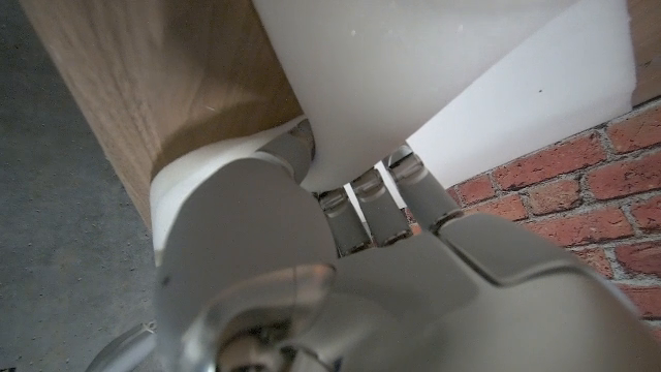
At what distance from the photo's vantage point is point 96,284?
64.0 cm

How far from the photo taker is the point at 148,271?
27.68 inches

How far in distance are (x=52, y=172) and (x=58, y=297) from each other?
0.312 m

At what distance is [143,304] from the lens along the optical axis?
2.241 feet

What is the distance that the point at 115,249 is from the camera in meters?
0.674

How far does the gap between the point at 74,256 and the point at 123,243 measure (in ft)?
0.336

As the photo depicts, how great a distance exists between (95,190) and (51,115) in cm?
22.8

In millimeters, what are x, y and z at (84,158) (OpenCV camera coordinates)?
(-712, -90, 680)

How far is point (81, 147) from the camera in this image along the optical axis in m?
0.681

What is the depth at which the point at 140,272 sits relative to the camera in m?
0.694

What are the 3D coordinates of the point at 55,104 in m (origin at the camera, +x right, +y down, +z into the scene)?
(-0.785, -0.232, 0.670)

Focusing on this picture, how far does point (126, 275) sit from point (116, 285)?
3.2cm

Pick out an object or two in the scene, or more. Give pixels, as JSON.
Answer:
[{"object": "foam", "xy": [414, 71]}]

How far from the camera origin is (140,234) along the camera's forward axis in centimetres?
71.1

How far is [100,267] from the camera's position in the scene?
2.136 ft
